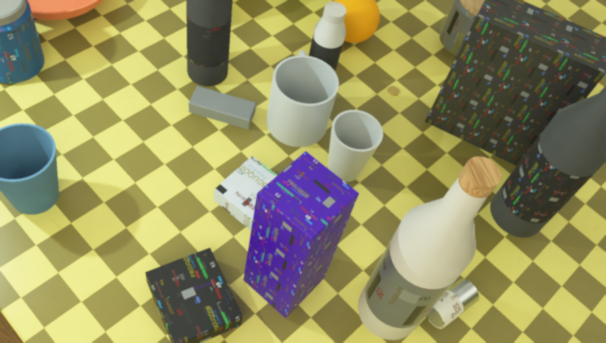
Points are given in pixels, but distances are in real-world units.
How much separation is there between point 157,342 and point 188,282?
0.07 metres

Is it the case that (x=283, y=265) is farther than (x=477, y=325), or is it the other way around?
(x=477, y=325)

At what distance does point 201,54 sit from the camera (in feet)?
2.80

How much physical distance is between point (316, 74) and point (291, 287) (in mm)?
329

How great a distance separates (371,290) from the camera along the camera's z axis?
692 millimetres

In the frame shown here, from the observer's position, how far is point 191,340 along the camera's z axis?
0.67 metres

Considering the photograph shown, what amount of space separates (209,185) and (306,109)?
161mm

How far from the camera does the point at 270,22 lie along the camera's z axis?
1.00 m

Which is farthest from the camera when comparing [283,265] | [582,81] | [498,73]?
[498,73]

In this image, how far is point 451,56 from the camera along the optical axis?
3.340 ft

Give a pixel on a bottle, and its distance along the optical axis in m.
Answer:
(329,35), 0.865 m

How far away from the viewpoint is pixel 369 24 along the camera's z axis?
95.3 centimetres

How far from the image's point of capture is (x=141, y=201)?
0.79 m

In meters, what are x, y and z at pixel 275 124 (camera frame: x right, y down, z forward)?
(-0.038, -0.064, 0.852)

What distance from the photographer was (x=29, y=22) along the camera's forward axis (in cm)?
80.5

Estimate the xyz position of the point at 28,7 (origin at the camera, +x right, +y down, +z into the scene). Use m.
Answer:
(-0.354, -0.212, 0.804)

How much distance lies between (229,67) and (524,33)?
42.0cm

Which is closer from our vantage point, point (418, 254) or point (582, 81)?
point (418, 254)
